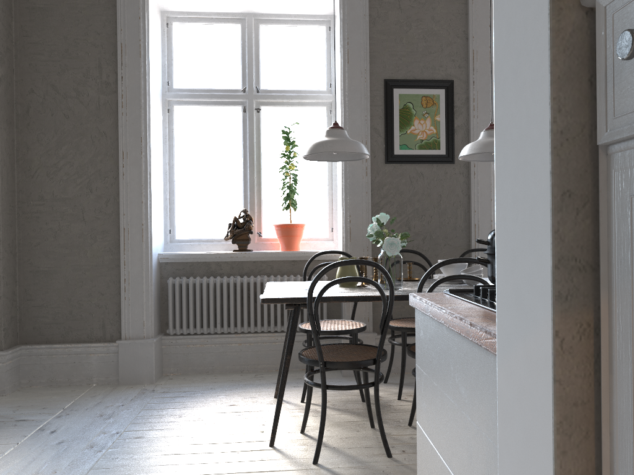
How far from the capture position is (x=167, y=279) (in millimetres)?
4087

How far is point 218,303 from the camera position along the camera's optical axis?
4019 millimetres

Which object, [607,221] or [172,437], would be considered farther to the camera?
[172,437]

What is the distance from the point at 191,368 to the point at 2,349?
1.23 meters

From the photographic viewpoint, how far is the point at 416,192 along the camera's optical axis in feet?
13.2

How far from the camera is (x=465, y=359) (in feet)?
3.60

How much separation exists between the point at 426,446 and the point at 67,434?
2.24 metres

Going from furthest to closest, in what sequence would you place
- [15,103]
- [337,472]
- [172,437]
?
[15,103] → [172,437] → [337,472]

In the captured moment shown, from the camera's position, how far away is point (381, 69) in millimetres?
4008

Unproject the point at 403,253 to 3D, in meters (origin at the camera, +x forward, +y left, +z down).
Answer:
(4.03, -0.46, 0.12)

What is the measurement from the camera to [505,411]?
29.9 inches

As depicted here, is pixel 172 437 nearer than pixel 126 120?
Yes

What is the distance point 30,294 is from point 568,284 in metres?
4.00

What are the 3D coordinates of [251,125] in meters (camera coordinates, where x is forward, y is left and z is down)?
(4.29, 0.70, -0.88)

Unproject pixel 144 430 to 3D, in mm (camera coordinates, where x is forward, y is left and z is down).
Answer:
(2902, 1038, 1024)

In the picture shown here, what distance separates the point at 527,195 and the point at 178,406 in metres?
3.08

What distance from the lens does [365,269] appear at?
10.6ft

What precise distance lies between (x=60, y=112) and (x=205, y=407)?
2.27m

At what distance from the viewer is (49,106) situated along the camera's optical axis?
3798mm

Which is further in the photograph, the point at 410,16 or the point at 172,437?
the point at 410,16

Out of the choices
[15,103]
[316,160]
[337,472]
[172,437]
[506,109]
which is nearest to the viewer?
[506,109]

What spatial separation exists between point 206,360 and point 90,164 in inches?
64.5

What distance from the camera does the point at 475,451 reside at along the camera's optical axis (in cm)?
105
